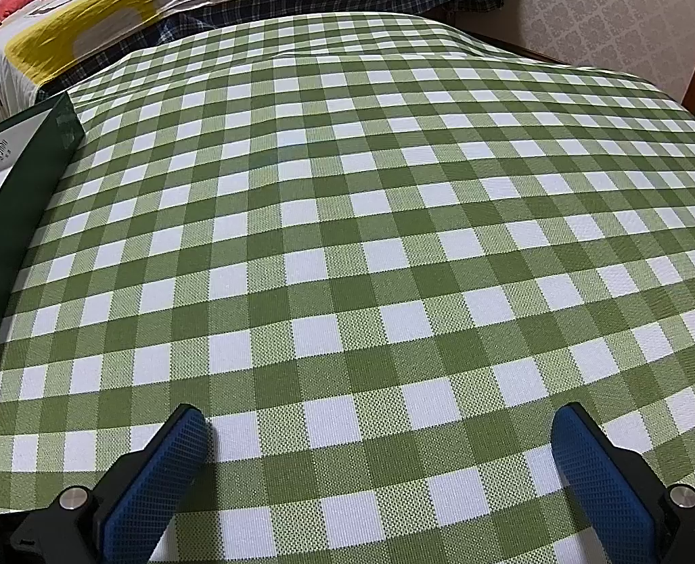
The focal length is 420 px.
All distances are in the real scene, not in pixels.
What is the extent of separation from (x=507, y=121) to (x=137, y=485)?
23.0cm

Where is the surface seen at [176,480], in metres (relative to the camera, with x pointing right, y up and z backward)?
(-0.043, -0.048, -0.088)

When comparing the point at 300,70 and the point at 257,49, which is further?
the point at 257,49

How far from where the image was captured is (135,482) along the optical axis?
72 millimetres

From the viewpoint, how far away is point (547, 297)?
13.5 cm

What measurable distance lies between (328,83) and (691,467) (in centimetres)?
26.6

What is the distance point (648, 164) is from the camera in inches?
7.27

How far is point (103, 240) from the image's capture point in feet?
0.55

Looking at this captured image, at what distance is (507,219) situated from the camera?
0.524 feet

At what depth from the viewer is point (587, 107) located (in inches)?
8.73

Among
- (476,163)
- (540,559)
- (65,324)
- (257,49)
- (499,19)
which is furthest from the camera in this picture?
(499,19)

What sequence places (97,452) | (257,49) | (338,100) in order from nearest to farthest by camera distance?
1. (97,452)
2. (338,100)
3. (257,49)

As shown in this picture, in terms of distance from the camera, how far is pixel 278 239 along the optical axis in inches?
6.29

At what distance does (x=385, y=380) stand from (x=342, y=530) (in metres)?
0.05

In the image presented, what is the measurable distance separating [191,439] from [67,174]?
200 mm

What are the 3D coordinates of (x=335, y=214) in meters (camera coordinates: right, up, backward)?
(-0.005, 0.027, -0.166)

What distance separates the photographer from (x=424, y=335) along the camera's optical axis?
130 millimetres

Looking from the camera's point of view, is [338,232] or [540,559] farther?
[338,232]

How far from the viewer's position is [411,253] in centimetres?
15.1

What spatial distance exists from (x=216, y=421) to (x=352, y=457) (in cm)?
4.2

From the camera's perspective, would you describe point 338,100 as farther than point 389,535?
Yes

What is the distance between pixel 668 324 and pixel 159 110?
0.29m

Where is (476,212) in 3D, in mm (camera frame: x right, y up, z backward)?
(52, 29, -162)
